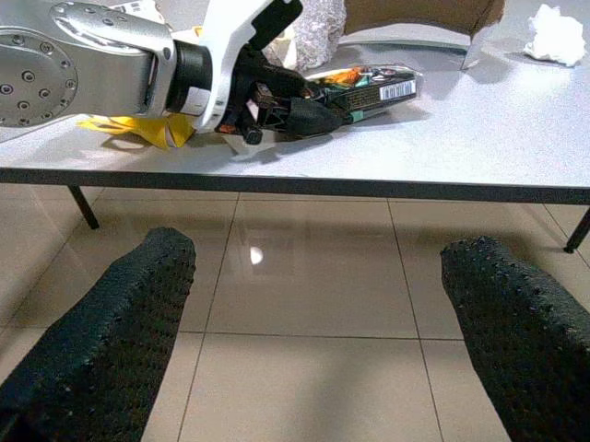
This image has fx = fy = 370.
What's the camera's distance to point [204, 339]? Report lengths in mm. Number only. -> 880
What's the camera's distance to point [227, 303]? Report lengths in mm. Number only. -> 950
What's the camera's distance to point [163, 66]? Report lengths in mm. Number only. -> 216
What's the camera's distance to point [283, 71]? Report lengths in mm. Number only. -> 256
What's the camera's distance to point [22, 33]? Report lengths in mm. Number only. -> 170
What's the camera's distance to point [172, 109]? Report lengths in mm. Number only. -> 241
